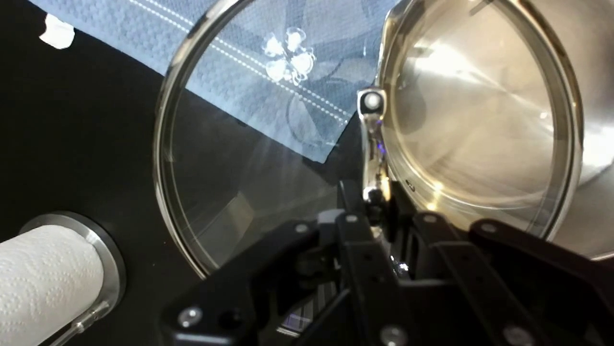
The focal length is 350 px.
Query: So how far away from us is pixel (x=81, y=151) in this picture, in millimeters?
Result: 452 mm or so.
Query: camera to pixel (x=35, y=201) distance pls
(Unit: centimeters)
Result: It's 48.7 cm away.
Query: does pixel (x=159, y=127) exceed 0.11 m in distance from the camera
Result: yes
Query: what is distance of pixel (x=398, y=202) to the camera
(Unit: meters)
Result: Somewhere near 0.147 m.
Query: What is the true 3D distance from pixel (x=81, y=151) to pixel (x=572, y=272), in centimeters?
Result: Straight line: 51.2 cm.
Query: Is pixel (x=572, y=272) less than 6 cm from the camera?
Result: no
